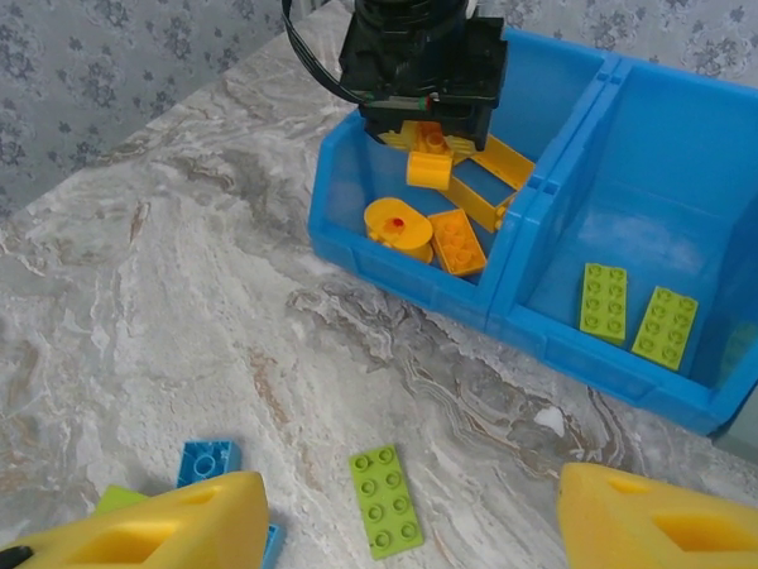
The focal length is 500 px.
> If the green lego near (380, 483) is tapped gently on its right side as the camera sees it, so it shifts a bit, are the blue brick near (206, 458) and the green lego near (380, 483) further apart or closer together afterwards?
closer together
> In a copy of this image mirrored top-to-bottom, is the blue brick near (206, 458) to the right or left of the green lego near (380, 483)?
left
